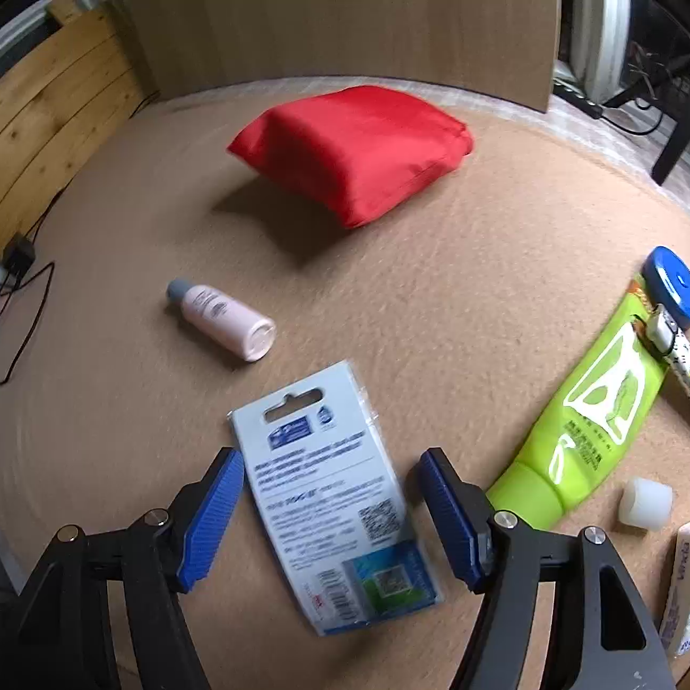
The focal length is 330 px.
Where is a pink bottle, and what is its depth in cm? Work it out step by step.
Pixel: (222, 319)
Opposite edges: (208, 337), (231, 296)
Size in pixels = √((231 - 208)² + (337 - 296)²) = 47 px
True size ≈ 2.2 cm
Depth = focal length × true size / size in pixels = 330 × 2.2 / 47 = 15.4 cm
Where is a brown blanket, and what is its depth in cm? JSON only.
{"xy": [434, 276], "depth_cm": 14.5}
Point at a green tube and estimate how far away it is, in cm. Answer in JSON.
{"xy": [594, 414], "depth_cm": 9.6}
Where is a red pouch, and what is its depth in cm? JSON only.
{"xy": [355, 149], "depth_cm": 12.5}
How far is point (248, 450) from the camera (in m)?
0.14
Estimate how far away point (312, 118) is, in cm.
13.5
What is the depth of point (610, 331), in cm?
10.7
